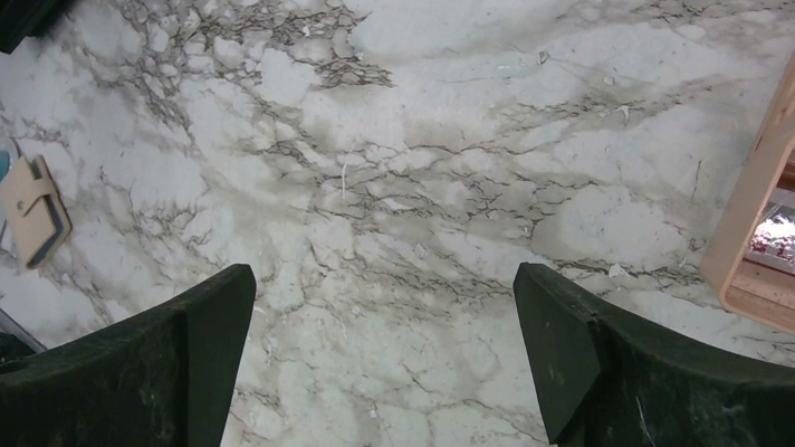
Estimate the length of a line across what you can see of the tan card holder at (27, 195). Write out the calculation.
Real size ≈ 11.0 cm
Edges: (14, 165), (51, 255)
Apparent size = √((51 - 14)² + (255 - 165)²) = 97 px
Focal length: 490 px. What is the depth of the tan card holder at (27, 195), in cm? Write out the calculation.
Depth = focal length × real size / apparent size = 490 × 11.0 / 97 = 55.6 cm
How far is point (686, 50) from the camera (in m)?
0.259
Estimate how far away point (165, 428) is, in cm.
9.2
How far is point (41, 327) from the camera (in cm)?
54.0
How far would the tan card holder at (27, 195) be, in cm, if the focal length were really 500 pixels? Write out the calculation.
Depth = focal length × real size / apparent size = 500 × 11.0 / 97 = 56.7 cm
